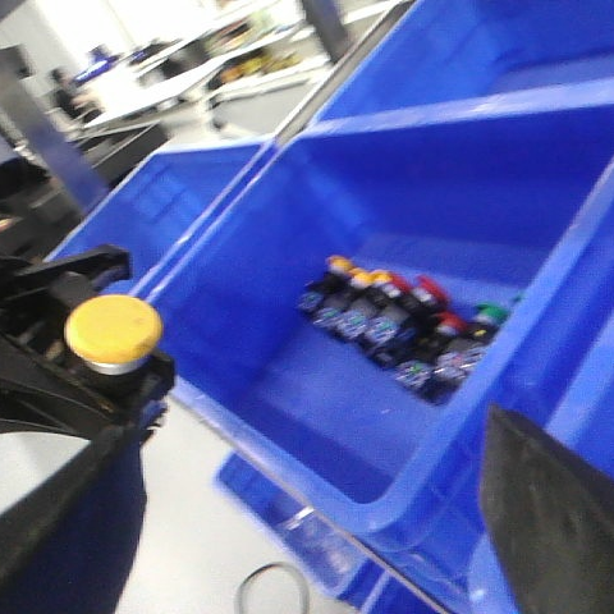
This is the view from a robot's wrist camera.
- Is the yellow button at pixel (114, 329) a place that the blue crate at pixel (165, 205) reaches by moving closer to the camera or farther from the camera?
- closer
- To bring the blue crate at pixel (165, 205) over to the yellow button, does the robot need to move it down or up in the image?
- down
- Is the yellow button too wide to go between the gripper's fingers at their full opening of 0.095 meters? Return a boolean.
- false
- which way should the blue crate at pixel (165, 205) move sideways to be horizontally centered in the image? one word please.
- right
